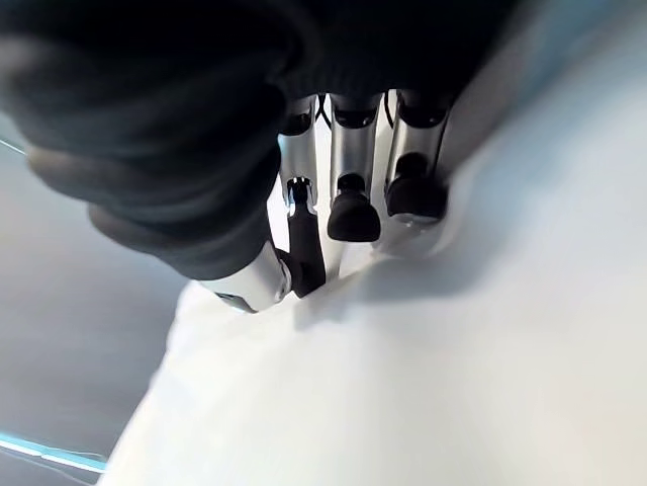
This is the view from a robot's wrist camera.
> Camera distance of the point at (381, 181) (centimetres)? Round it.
around 16 centimetres
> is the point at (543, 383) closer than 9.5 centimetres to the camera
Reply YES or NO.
YES
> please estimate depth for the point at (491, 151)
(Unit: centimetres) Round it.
around 10 centimetres
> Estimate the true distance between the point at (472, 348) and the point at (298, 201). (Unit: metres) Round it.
around 0.08 metres
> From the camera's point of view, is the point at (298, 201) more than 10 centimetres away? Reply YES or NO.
YES
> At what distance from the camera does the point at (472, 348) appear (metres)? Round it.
around 0.08 metres
